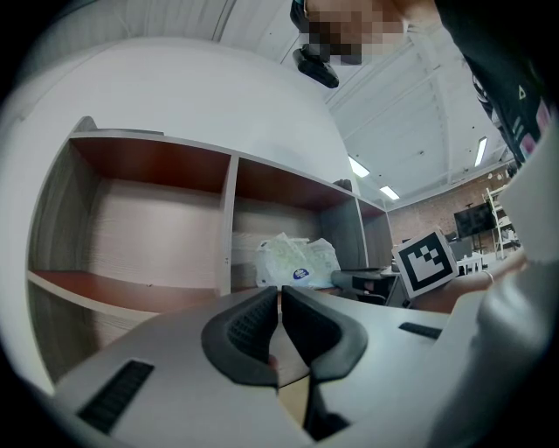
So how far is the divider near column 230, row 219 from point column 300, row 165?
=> Around 37.0 centimetres.
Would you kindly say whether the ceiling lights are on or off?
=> They are on
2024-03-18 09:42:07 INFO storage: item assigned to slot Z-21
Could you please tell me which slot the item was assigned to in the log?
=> Z-21
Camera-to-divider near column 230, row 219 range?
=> Roughly 16.2 centimetres.
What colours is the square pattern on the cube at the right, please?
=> Black and white
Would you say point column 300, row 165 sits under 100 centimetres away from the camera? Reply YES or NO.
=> YES
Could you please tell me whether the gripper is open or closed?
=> Closed, or very nearly so
